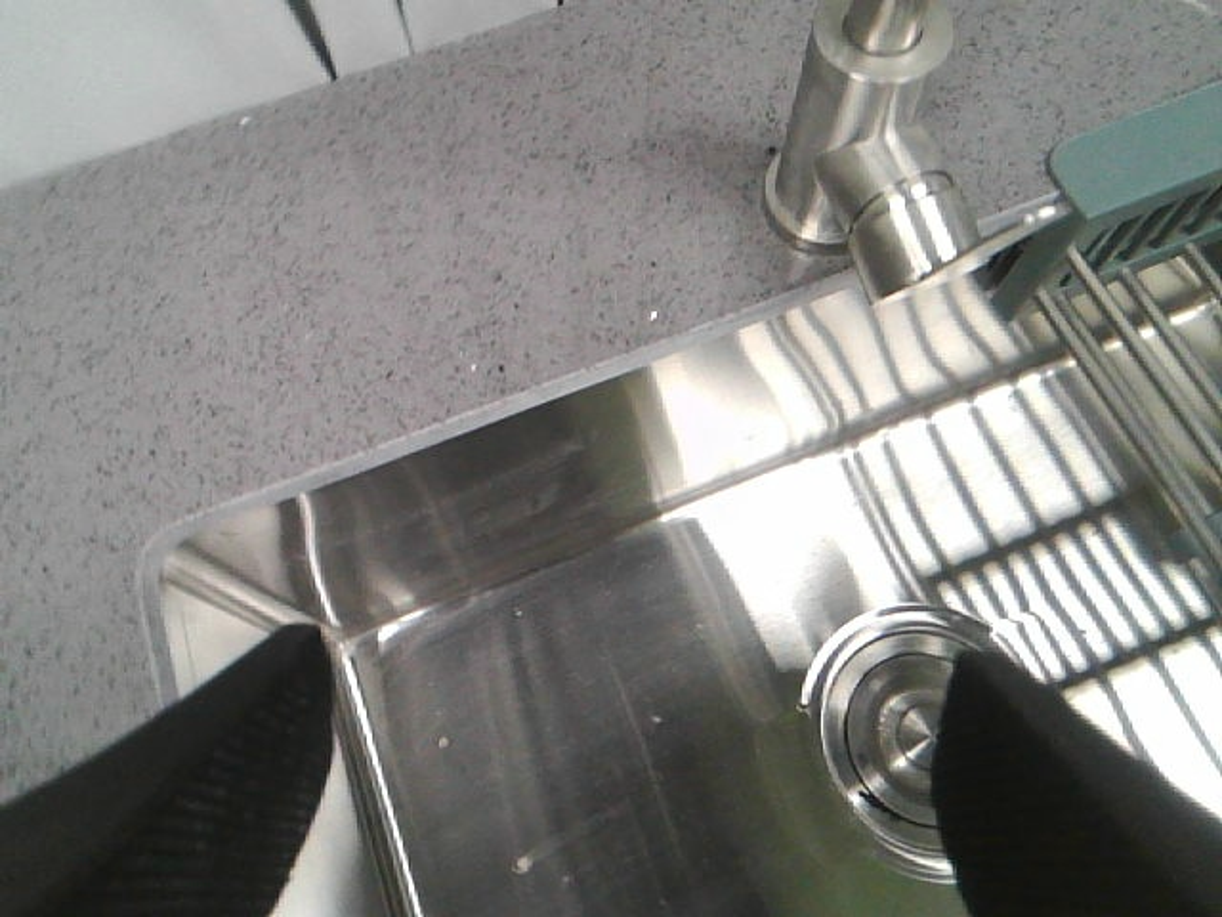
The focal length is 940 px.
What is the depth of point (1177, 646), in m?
0.50
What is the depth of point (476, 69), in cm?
41.5
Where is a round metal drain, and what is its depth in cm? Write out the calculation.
Location: (875, 679)
Edges: (868, 828), (911, 605)
Size in pixels = √((911 − 868)² + (828 − 605)²) = 227 px
Physical size ≈ 11.8 cm
Distance = focal length × physical size ÷ size in pixels = 940 × 11.8 ÷ 227 = 48.9 cm
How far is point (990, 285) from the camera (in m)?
0.42
